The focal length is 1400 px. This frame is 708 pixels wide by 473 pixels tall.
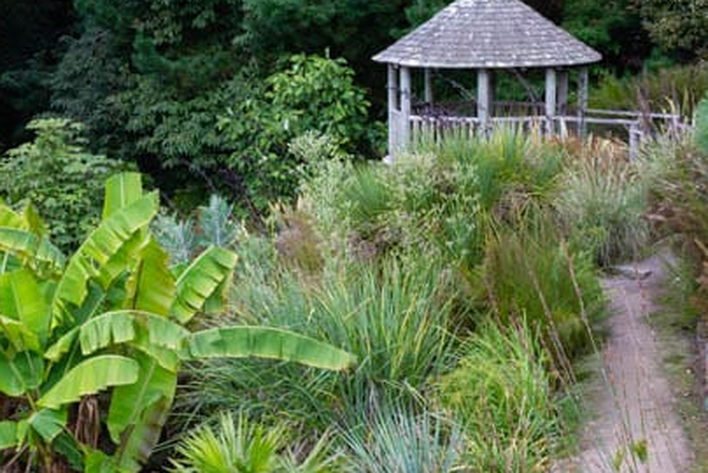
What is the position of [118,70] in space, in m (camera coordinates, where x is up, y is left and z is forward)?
(2.74, 3.90, 24.28)

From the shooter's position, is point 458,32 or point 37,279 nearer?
point 37,279

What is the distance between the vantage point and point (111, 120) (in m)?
23.9

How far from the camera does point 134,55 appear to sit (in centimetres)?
2384

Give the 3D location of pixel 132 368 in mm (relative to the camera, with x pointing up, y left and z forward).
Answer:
(-617, 1021, 6604)

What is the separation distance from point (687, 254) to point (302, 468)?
3188 mm

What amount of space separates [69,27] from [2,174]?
8.28 metres

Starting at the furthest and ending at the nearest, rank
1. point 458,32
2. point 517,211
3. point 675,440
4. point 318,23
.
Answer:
point 318,23 > point 458,32 > point 517,211 > point 675,440

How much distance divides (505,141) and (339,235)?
7.43 feet

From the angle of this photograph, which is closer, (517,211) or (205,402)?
(205,402)

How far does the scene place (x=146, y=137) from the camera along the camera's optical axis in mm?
23940

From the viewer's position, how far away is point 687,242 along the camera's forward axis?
8128 mm

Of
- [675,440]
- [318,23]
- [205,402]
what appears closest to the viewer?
[675,440]

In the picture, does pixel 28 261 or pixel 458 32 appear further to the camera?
pixel 458 32

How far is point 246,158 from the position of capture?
22.6 metres

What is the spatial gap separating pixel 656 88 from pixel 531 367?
10207mm

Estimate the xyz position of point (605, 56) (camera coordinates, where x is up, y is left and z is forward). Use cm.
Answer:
(300, -420, 2344)

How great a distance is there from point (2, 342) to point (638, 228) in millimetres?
4761

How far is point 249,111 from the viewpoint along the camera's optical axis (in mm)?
22384

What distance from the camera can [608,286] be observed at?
30.4ft

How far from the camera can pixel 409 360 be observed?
23.9 ft

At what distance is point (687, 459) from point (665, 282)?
9.56ft

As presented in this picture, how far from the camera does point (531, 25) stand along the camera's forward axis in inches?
671
